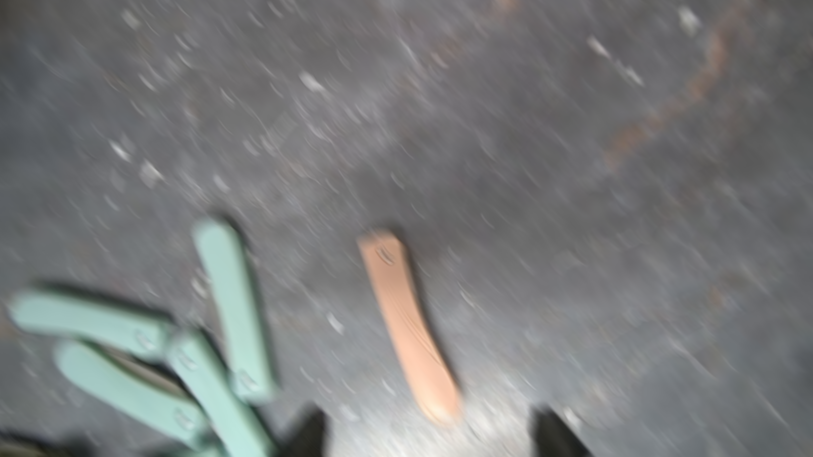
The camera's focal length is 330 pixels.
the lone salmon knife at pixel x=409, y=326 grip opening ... 2.2 cm
